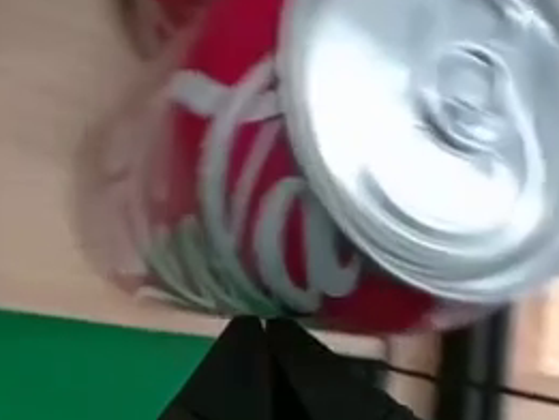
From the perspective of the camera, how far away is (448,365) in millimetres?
295

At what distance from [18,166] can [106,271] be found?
36 mm

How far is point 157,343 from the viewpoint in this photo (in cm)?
24.0

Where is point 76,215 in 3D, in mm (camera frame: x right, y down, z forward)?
(-55, 1, 183)

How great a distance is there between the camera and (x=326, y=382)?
3.20 inches

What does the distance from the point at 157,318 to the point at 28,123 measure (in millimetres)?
64

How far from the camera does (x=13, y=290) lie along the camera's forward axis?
0.174 metres

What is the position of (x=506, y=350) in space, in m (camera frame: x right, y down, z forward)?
(0.093, 0.058, 0.297)

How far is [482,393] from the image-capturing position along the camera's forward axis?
29.3cm

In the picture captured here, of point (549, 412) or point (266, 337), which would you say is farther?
point (549, 412)

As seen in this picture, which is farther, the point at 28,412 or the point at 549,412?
the point at 549,412

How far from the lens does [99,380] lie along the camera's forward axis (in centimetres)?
22.8

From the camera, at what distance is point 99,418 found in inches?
8.90

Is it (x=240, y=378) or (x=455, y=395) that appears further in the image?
(x=455, y=395)

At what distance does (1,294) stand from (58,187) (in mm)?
32

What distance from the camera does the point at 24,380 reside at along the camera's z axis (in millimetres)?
216

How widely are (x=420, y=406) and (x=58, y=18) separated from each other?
0.676 feet
